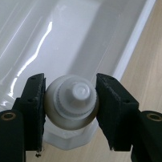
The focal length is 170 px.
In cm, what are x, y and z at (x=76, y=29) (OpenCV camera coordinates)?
(-0.8, -8.8, 29.7)

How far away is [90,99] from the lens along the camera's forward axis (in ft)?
0.27

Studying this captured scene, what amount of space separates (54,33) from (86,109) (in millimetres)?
232

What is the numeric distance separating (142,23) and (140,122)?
0.12 metres

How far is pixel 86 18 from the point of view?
0.30m

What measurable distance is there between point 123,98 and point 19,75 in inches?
8.76

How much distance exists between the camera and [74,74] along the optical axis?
0.28 meters

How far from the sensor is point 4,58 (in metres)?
0.27

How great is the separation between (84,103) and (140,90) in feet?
0.72

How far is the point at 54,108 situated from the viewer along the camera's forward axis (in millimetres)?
88

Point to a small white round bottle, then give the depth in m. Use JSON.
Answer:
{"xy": [71, 100], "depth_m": 0.081}

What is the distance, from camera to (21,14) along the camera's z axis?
285mm

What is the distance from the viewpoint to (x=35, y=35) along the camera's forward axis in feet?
0.94

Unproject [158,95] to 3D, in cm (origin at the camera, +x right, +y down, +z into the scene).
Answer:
(11.5, 2.2, 28.4)

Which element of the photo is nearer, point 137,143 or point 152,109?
point 137,143

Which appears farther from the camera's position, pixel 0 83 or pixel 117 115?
pixel 0 83

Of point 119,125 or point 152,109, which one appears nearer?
point 119,125

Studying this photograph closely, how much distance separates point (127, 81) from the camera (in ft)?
0.93
